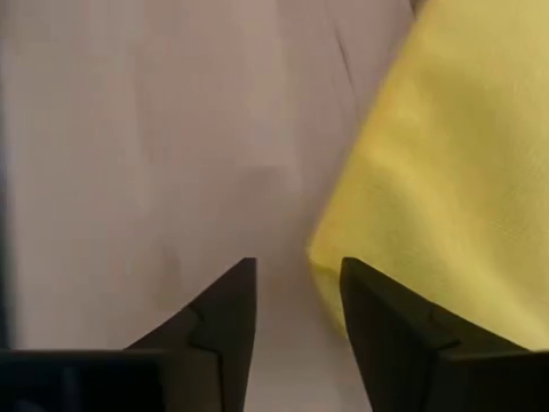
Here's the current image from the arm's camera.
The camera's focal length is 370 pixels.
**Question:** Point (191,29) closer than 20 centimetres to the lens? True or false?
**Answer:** true

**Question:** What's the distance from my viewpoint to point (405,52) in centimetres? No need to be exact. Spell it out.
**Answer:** twelve centimetres

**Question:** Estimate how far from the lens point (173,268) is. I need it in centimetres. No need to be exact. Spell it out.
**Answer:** twelve centimetres

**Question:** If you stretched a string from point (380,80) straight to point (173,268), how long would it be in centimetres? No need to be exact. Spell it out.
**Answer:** nine centimetres

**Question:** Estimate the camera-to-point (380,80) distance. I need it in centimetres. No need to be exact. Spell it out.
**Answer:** twelve centimetres

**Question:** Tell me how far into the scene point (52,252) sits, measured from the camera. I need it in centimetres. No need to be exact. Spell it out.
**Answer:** twelve centimetres

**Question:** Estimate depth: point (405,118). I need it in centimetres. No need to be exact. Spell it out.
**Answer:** twelve centimetres

